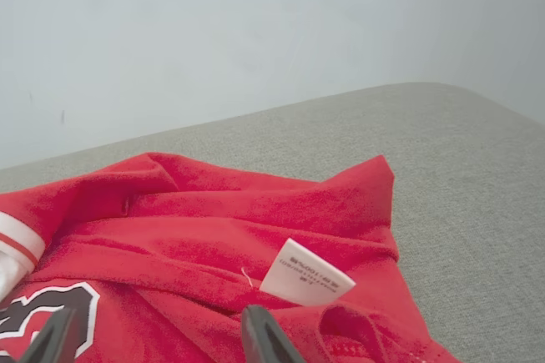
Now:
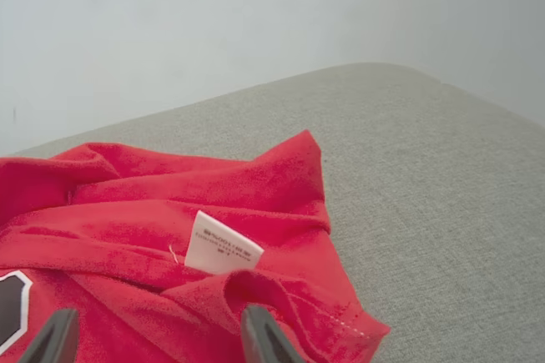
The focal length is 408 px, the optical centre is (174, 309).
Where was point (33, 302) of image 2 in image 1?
[101, 315]
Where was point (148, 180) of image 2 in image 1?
[211, 196]
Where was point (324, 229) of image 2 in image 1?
[391, 257]
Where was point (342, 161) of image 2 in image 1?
[405, 185]
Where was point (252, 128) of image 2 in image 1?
[309, 145]
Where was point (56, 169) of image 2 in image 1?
[119, 181]
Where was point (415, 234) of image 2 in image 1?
[483, 267]
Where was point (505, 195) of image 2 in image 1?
out of view
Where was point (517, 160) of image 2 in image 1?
out of view
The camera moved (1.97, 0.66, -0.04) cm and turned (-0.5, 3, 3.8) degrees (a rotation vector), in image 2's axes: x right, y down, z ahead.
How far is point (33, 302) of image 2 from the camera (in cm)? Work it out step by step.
Same point in image 1: (101, 315)
Lens distortion: small
Corrected for the turn = (101, 315) rotated by (0.5, -3, -3.8) degrees = (79, 317)
Disparity in x = 79 - 33 = 46 px
Pixels from centre = 79 - 174 = -95 px
Depth = (focal length · move right - pixels from centre · move ahead) / disparity = (408 · 1.97 - (-95) · (-0.04)) / 46 = (803.76 - 3.8) / 46 = 799.96 / 46 = 17.4 cm
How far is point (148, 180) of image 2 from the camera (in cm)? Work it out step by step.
Same point in image 1: (211, 196)
Lens distortion: small
Corrected for the turn = (211, 196) rotated by (0.5, -3, -3.8) degrees = (182, 191)
Disparity in x = 182 - 148 = 34 px
Pixels from centre = 182 - 174 = 8 px
Depth = (focal length · move right - pixels from centre · move ahead) / disparity = (408 · 1.97 - 8 · (-0.04)) / 34 = (803.76 - (-0.32)) / 34 = 804.08 / 34 = 23.6 cm
